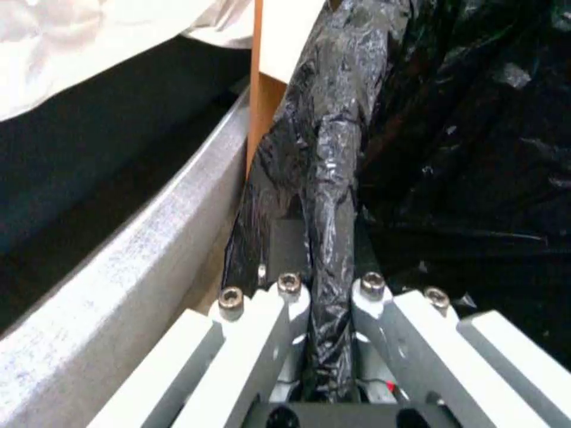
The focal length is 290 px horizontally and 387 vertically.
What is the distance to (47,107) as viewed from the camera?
0.23 metres

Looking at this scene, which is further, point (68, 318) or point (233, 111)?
point (233, 111)

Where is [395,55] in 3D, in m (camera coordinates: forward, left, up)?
(0.129, -0.050, 0.053)

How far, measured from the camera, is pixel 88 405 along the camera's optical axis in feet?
0.97

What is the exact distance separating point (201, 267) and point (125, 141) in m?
0.22

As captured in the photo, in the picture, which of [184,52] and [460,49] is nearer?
[460,49]

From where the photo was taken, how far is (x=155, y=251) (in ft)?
1.11

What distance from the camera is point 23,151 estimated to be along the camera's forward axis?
21.8 centimetres

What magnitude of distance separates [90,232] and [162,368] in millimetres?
280

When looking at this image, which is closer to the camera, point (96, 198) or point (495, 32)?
point (495, 32)

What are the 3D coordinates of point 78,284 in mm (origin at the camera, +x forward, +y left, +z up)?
(279, 202, -53)

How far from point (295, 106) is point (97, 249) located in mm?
270

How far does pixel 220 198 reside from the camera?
461 mm

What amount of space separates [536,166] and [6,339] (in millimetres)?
408

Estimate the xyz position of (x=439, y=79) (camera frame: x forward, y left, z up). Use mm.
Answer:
(169, -91, 59)

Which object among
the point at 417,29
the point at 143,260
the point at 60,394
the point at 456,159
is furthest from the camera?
the point at 143,260

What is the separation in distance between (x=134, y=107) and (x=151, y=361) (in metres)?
0.29

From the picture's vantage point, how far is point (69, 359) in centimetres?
25.7

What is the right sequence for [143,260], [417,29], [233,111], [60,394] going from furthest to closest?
[233,111] → [143,260] → [60,394] → [417,29]

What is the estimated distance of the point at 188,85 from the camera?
14.65 inches

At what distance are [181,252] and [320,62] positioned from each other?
0.32 m

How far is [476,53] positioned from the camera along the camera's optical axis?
161 millimetres

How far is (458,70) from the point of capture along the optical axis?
0.547ft
